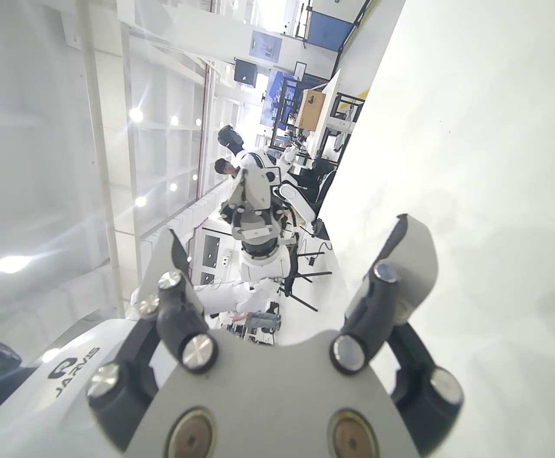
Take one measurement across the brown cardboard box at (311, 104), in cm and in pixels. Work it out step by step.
True size ≈ 31.2 cm
Edges: (305, 129), (315, 90)
Apparent size = √((315 - 305)² + (129 - 90)²) = 40 px
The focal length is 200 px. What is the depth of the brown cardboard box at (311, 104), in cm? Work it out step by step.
Distance from the camera = focal length × true size / apparent size = 200 × 31.2 / 40 = 156.0 cm
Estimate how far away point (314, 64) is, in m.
4.475
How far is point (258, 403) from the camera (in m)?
0.051
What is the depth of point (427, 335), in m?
0.186
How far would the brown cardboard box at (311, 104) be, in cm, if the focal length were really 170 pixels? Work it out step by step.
Distance from the camera = focal length × true size / apparent size = 170 × 31.2 / 40 = 132.6 cm
